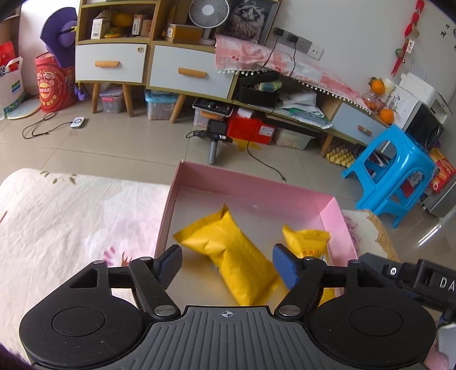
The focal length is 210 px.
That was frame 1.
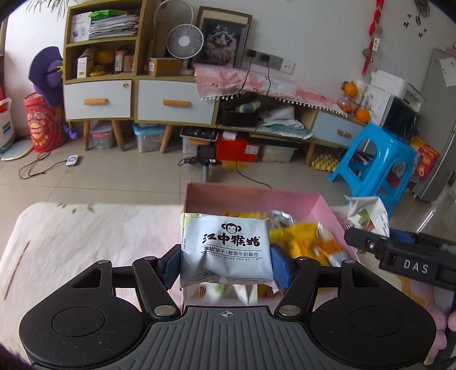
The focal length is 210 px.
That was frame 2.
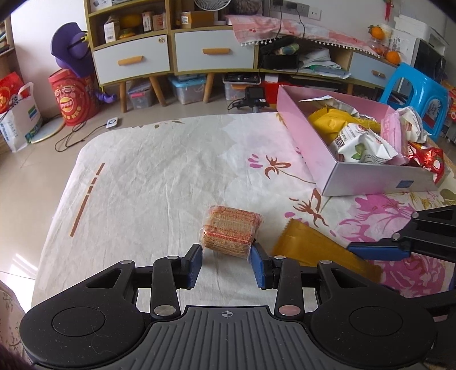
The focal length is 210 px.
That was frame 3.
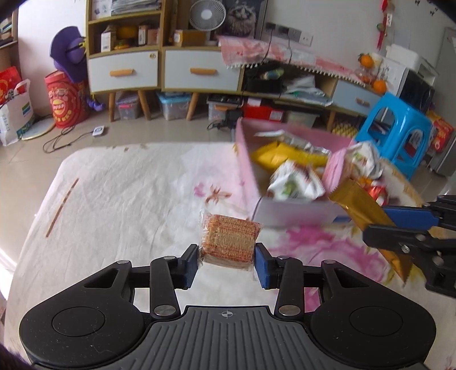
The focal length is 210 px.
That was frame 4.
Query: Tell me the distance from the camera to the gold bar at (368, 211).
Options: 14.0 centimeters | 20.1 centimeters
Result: 14.0 centimeters
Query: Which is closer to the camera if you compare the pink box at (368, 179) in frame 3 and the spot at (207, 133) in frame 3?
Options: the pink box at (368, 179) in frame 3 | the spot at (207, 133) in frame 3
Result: the pink box at (368, 179) in frame 3
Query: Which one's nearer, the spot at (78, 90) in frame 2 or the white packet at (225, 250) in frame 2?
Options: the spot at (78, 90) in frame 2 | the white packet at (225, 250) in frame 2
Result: the white packet at (225, 250) in frame 2
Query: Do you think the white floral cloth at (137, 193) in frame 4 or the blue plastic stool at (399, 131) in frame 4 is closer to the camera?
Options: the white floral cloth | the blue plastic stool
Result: the white floral cloth
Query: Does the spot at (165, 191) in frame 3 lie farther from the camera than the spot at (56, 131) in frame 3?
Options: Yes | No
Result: No
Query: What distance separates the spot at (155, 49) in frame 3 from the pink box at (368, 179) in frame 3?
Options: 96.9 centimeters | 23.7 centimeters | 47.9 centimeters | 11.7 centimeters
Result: 96.9 centimeters
